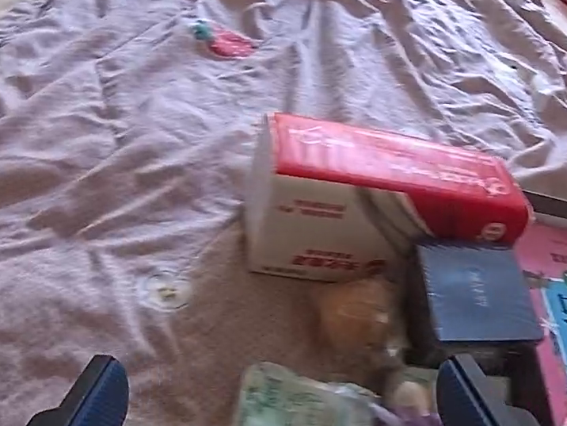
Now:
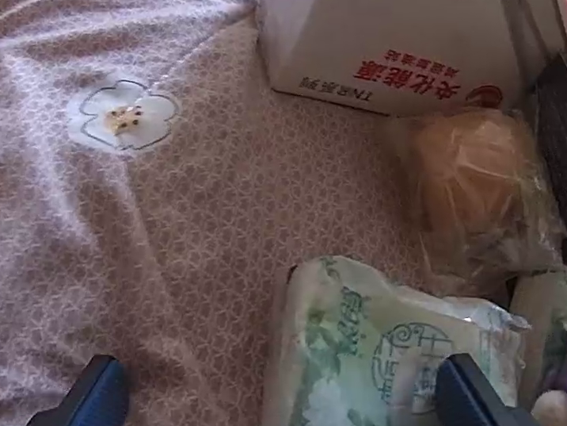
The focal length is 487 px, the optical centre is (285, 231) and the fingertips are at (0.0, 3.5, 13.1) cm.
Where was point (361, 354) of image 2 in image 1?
[276, 408]
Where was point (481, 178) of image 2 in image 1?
[349, 321]
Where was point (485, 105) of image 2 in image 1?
[372, 272]
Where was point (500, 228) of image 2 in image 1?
[367, 346]
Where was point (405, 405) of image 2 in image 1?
out of view
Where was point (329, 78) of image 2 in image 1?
[278, 265]
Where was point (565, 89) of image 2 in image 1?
[417, 259]
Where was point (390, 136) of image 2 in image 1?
[312, 296]
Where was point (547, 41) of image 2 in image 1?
[406, 231]
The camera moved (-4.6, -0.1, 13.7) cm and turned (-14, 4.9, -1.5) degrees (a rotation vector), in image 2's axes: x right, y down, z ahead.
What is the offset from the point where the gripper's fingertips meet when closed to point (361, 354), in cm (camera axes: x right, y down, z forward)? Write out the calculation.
Same point in image 1: (276, 408)
Lens distortion: small
With the camera's turn undone = (276, 408) rotated by (14, -4.9, 1.5) degrees = (233, 282)
Disparity in x = 233 - 361 = -128 px
Pixels from centre = 233 - 285 = -52 px
Depth = (focal length * move right - pixels from centre * move ahead) / disparity = (487 * (-4.6) - (-52) * 13.7) / (-128) = (-2240.2 - (-712.4)) / (-128) = -1527.8 / (-128) = 11.9 cm
Right of the camera = (x - centre x) * depth / focal length = (361 - 285) * 11.9 / 487 = 1.9 cm
Down from the camera = (y - centre y) * depth / focal length = (354 - 231) * 11.9 / 487 = 3.0 cm
Offset = (right, down, depth) - fingertips = (1.9, 3.0, 11.9) - (0.0, 3.5, 13.1) = (1.9, -0.5, -1.2) cm
Would closing now pinch that exact spot? yes
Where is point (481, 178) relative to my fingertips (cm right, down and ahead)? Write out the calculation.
Same point in image 1: (349, 321)
Lens distortion: significant, but it mostly cancels in the depth
With the camera's turn undone = (349, 321) rotated by (14, -4.9, 1.5) degrees = (305, 202)
Disparity in x = 305 - 481 = -176 px
Pixels from centre = 305 - 285 = 20 px
Depth = (focal length * move right - pixels from centre * move ahead) / disparity = (487 * (-4.6) - 20 * 13.7) / (-176) = (-2240.2 - 274) / (-176) = -2514.2 / (-176) = 14.3 cm
Right of the camera ~ 6.1 cm
Down from the camera ~ -1.7 cm
Offset = (right, down, depth) - fingertips = (6.1, -1.7, 14.3) - (0.0, 3.5, 13.1) = (6.1, -5.2, 1.2) cm
Would closing now pinch that exact spot? no
